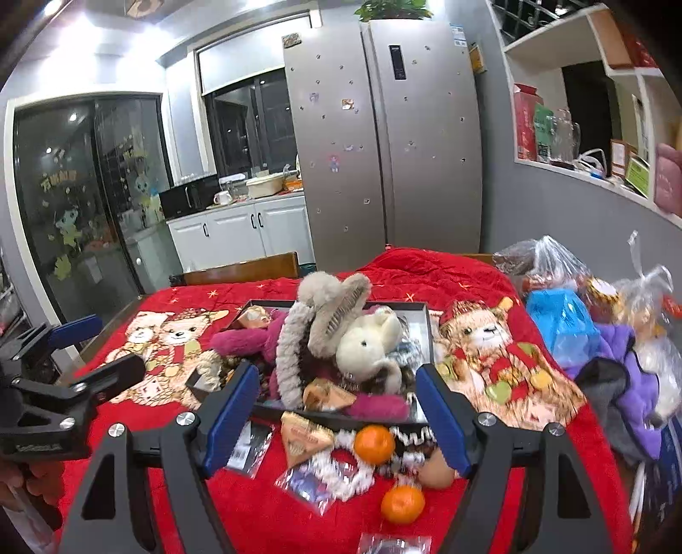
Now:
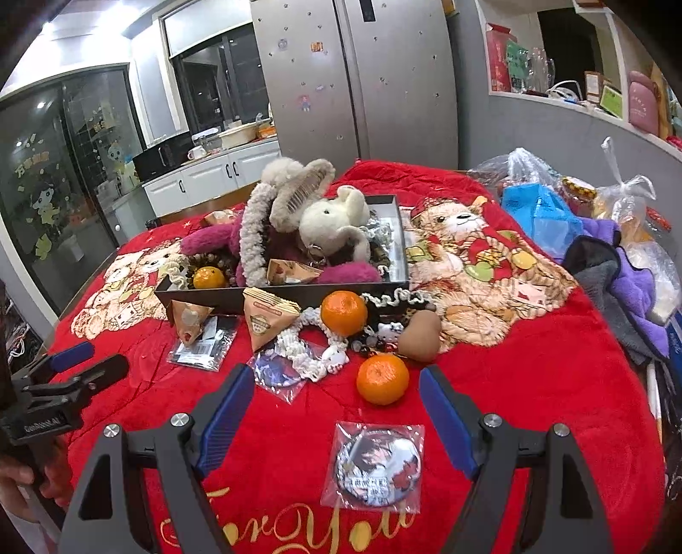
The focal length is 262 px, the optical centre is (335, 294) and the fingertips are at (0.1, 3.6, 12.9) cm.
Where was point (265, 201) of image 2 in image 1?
[303, 323]
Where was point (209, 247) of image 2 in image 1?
[243, 352]
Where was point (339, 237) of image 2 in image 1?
[374, 370]
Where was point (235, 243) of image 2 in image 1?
[269, 353]
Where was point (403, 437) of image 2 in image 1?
[413, 548]
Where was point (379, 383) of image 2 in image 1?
[399, 509]
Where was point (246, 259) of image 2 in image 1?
[282, 379]
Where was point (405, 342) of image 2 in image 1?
[425, 472]
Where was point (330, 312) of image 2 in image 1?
[363, 448]
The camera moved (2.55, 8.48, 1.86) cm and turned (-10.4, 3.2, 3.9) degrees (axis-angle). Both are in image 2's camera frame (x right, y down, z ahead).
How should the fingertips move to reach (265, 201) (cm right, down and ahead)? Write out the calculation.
Same point in image 1: (303, 323)
Lens distortion: too large to triangulate
Depth: about 26.8 cm
Right of the camera: about -7.8 cm
Down from the camera: about -10.2 cm
From the fingertips = (right, down, depth) - fingertips = (-7.8, -10.2, 26.8) - (0.1, 3.6, 12.9) = (-7.9, -13.8, 13.9) cm
Between the fingers? no
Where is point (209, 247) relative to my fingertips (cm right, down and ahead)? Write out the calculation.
Same point in image 1: (243, 352)
Lens distortion: too large to triangulate
Depth: about 29.9 cm
Right of the camera: about -15.8 cm
Down from the camera: about -5.9 cm
From the fingertips = (right, down, depth) - fingertips = (-15.8, -5.9, 29.9) - (0.1, 3.6, 12.9) = (-15.9, -9.5, 17.0) cm
Between the fingers? no
